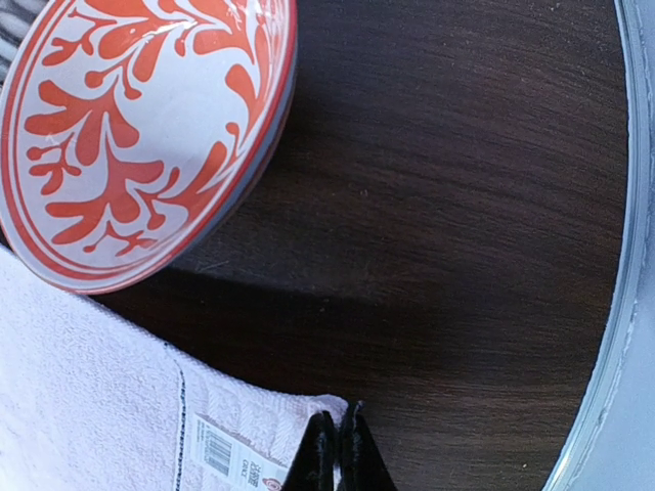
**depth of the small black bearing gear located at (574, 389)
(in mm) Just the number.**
not found

**Give a pixel on the bowl, and its distance along the optical axis in mm.**
(144, 123), 115 millimetres

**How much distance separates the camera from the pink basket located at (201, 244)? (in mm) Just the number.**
not found

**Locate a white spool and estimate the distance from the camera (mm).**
not found

